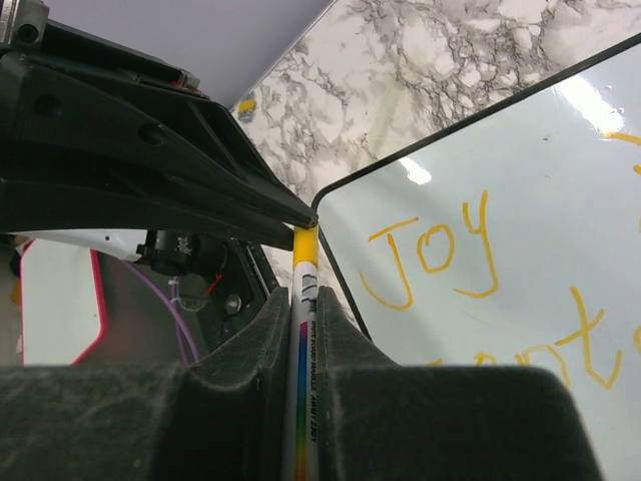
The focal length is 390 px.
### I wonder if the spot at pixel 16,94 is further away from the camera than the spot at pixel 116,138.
No

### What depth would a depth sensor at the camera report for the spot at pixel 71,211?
143 mm

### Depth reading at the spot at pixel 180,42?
632 mm

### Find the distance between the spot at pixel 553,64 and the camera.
424 mm

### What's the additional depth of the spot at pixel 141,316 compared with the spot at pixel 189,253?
146 mm

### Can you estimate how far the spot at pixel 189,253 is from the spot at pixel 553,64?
499 mm

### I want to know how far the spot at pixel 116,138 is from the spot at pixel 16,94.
30 mm

